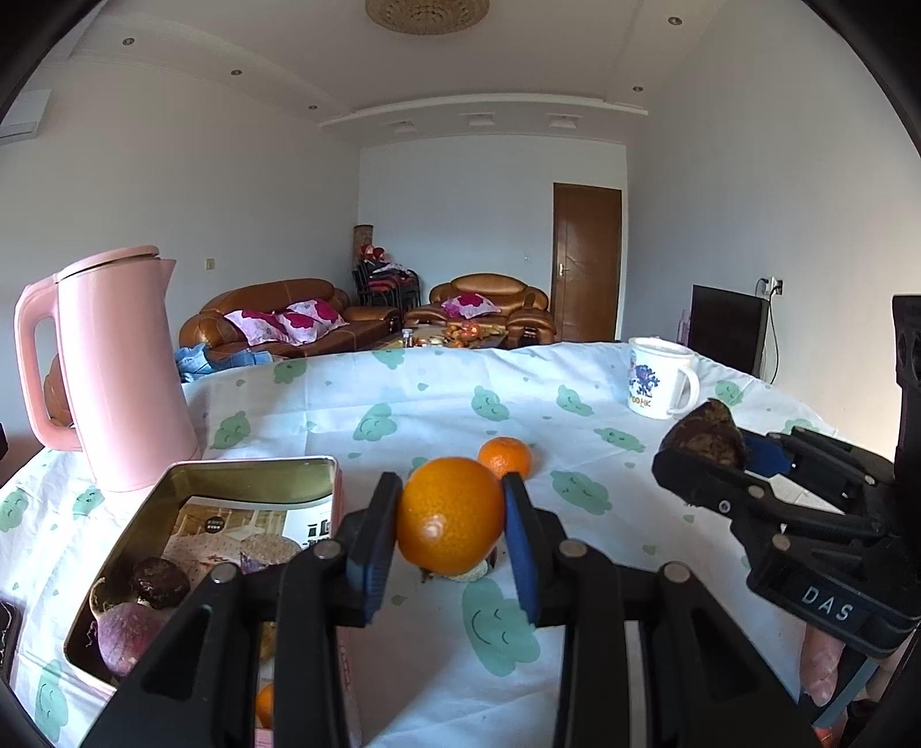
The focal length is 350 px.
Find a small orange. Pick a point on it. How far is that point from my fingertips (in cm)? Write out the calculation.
Where the fingertips would meet: at (450, 485), depth: about 13.1 cm
Small orange: at (452, 502), depth: about 9.8 cm
Forward = object depth - fingertip depth = 9.8 - 13.1 = -3.3 cm
Right of the fingertips: about 0.1 cm
Down from the fingertips: about -0.3 cm
Total distance = sqrt(forward^2 + right^2 + down^2) = sqrt((-3.3)^2 + 0.1^2 + (-0.3)^2) = 3.3 cm
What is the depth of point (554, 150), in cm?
353.5
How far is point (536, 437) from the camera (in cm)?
38.0
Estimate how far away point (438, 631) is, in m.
0.161
